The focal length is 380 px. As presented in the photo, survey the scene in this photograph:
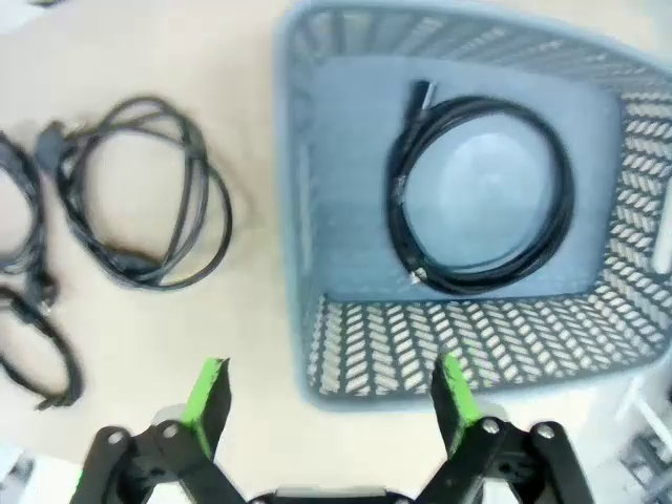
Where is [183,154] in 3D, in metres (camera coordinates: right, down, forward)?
(-0.121, -0.083, 0.277)

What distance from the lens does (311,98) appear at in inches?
9.56

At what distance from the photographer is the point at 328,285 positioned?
0.318m

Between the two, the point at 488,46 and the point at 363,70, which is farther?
the point at 363,70

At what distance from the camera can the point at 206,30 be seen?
24.0cm

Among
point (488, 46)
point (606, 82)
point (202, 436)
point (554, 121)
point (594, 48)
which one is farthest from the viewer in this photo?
point (554, 121)

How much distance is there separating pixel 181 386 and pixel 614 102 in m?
0.515

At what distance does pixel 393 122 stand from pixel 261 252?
0.486ft

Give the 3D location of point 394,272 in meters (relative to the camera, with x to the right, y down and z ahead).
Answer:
(0.049, 0.011, 0.315)

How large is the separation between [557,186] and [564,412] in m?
0.305

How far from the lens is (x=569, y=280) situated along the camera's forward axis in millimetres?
325

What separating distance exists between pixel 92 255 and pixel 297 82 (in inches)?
9.51

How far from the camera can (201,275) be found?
0.284 m

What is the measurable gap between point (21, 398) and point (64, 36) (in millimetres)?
482

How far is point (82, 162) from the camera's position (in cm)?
26.5

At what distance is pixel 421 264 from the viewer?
0.982 feet

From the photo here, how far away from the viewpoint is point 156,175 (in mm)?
282

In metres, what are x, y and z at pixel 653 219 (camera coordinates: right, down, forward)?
(0.269, -0.034, 0.239)

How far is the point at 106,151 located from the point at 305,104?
191 millimetres

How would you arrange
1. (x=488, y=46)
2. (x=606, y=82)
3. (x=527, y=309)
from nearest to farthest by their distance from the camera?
(x=488, y=46), (x=606, y=82), (x=527, y=309)

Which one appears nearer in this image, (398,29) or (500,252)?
(398,29)

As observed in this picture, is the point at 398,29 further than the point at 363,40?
No

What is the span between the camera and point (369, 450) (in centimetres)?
40.9
